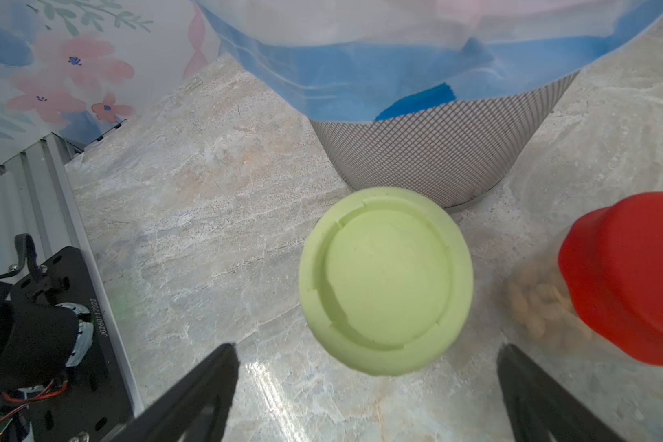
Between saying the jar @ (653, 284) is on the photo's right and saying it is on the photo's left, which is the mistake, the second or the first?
the second
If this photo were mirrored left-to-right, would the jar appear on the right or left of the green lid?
left
